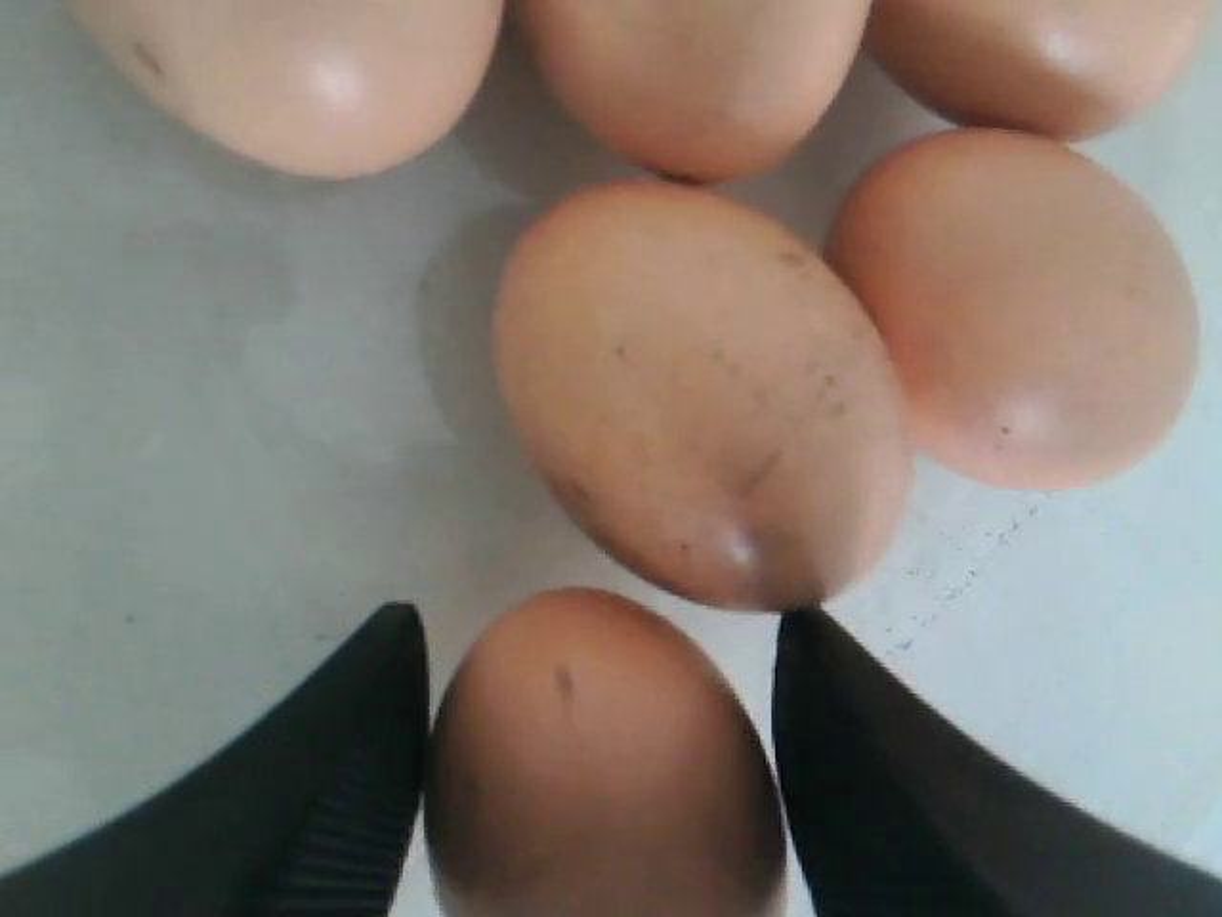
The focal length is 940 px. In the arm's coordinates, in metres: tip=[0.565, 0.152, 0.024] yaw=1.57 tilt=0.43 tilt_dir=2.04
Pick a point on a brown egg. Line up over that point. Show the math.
Brown egg: at (1020, 281)
Where the gripper would land: (603, 669)
Gap right in the image ≈ 0.044 m
Gap up in the image ≈ 0.050 m
Image right, in the arm's axes = (cos(yaw), sin(yaw)) = (cos(1.57), sin(1.57)) = (0.001, 1.000)
Image up, in the arm's axes = (-sin(yaw), cos(yaw)) = (-1.000, 0.001)
Move = gap right * image right + gap up * image up = 0.044 * (0.001, 1.000) + 0.050 * (-1.000, 0.001) = (-0.050, 0.044) m
Goal = tip + move = (0.565, 0.152) + (-0.050, 0.044) = (0.515, 0.196) m
Distance to move = sqrt((-0.050)^2 + 0.044^2) = 0.067 m
Lined up to begin with (within 0.02 m)? 0.067 >= 0.02, so no
